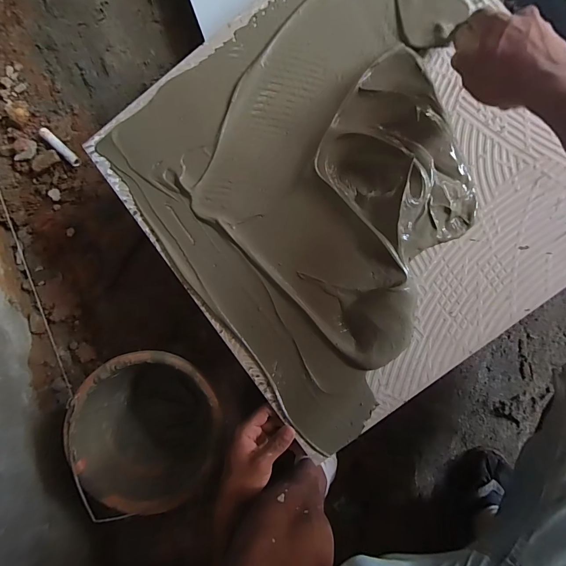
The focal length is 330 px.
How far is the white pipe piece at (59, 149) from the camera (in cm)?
70.7
